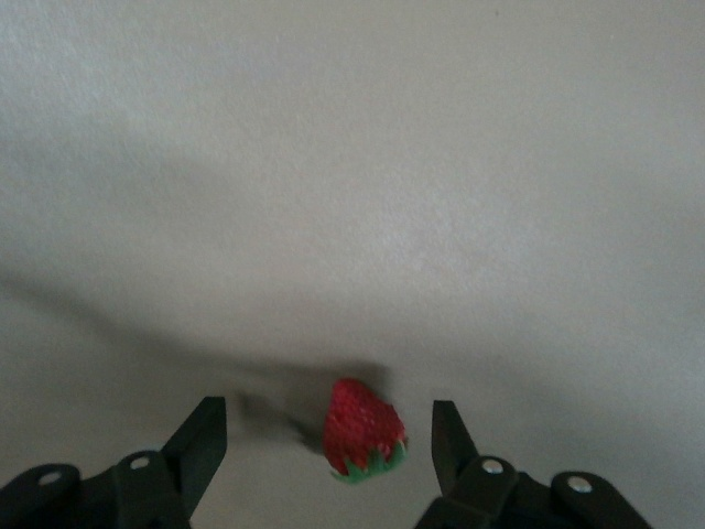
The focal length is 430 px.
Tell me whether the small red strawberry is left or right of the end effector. For the small red strawberry, it's right.
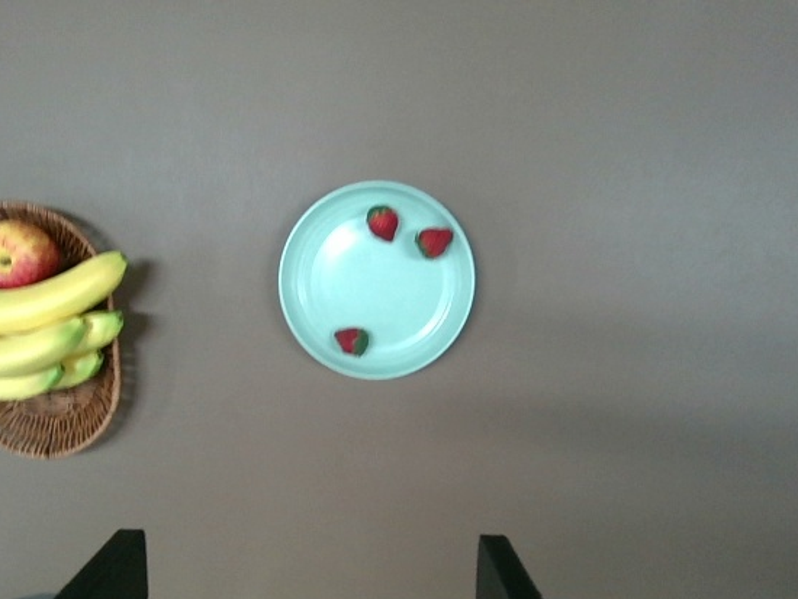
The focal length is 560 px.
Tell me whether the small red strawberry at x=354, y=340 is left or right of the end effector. For the small red strawberry at x=354, y=340, it's right.
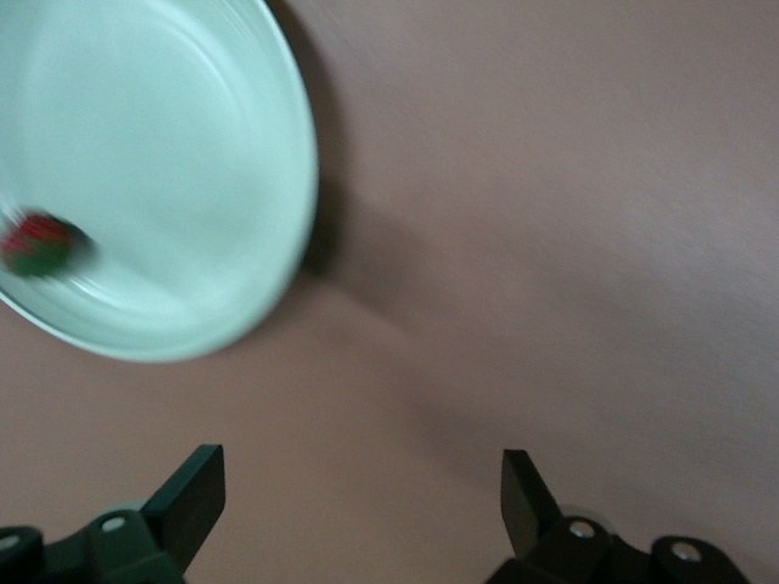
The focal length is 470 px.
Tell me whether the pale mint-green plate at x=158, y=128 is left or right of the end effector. For the pale mint-green plate, it's left.
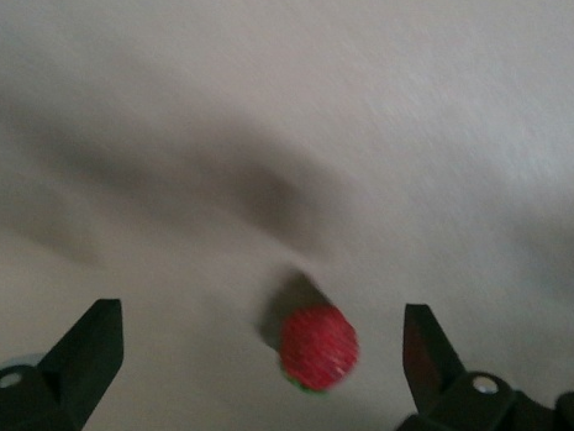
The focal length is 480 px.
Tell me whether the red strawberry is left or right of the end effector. For the red strawberry, it's right.
